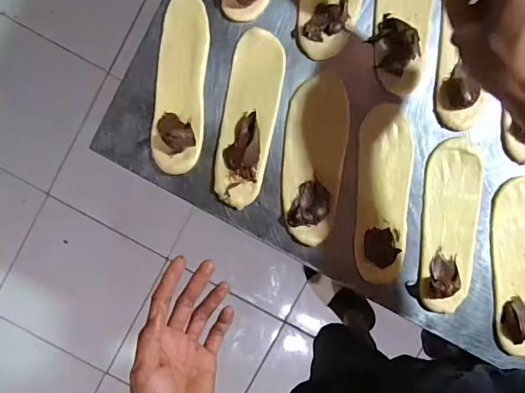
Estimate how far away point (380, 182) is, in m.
0.539
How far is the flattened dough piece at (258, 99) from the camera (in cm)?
53.1
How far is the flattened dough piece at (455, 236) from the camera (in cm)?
53.3
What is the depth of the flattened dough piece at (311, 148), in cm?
53.2
